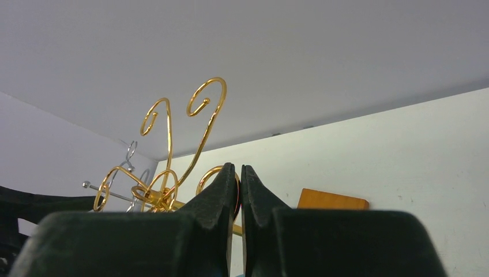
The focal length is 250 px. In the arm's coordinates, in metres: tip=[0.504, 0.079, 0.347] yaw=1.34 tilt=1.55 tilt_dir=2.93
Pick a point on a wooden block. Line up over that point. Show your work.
Wooden block: pixel (315, 199)
Going straight down, the gripper lands at: (394, 264)
Offset right in the picture ≈ -0.091 m
Offset up in the picture ≈ 0.120 m
Picture right, in the arm's axes = (cos(yaw), sin(yaw)) = (cos(1.34), sin(1.34)) = (0.229, 0.973)
Picture up, in the arm's axes = (-sin(yaw), cos(yaw)) = (-0.973, 0.229)
Move = offset right * picture right + offset up * picture up = -0.091 * (0.229, 0.973) + 0.120 * (-0.973, 0.229) = (-0.138, -0.061) m
Goal = tip + move = (0.504, 0.079) + (-0.138, -0.061) = (0.366, 0.018) m
Length of the move = sqrt((-0.138)^2 + (-0.061)^2) = 0.151 m
Already lined up (within 0.02 m)? 0.151 >= 0.02, so no
